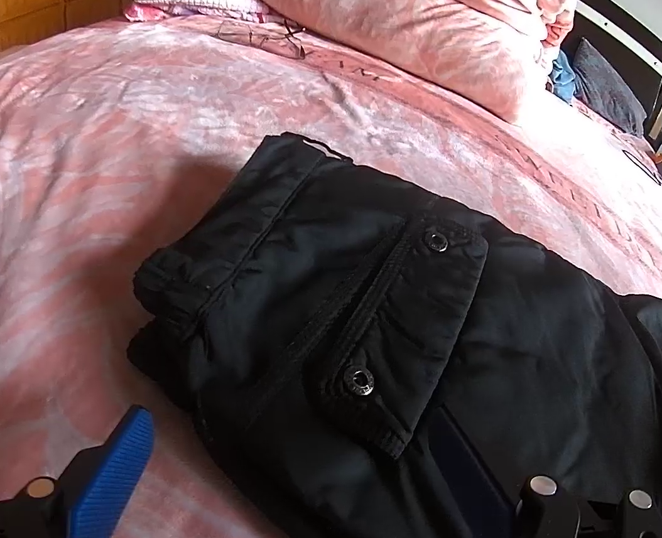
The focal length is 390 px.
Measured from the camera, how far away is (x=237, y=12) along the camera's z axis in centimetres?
60.2

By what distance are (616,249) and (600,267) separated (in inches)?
3.41

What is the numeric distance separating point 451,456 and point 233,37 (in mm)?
590

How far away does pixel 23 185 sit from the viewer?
19.3 centimetres

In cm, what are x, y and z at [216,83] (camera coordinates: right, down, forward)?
(-11.4, -19.6, 35.7)

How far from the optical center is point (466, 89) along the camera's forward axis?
552 mm

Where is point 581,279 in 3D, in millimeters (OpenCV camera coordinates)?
(158, 3, 206)

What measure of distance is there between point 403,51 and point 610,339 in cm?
54.1

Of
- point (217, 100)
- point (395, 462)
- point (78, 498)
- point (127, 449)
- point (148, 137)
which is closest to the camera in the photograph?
point (78, 498)

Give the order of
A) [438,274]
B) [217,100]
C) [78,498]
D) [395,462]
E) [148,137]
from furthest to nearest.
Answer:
[217,100] > [148,137] > [438,274] > [395,462] > [78,498]

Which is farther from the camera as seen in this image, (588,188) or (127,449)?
(588,188)

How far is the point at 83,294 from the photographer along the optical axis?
15.8 centimetres

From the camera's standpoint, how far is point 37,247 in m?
0.166

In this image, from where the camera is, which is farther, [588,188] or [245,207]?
[588,188]

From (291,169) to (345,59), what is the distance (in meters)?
0.429

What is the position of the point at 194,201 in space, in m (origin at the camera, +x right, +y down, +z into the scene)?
(-0.081, -0.042, 0.220)

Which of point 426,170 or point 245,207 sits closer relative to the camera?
point 245,207

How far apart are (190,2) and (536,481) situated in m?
0.807

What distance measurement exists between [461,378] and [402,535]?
0.209 ft

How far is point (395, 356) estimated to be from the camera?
14.2 cm

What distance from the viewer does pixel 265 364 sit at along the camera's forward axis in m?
0.132

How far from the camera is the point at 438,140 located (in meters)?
0.388

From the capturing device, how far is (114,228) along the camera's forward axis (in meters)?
0.190
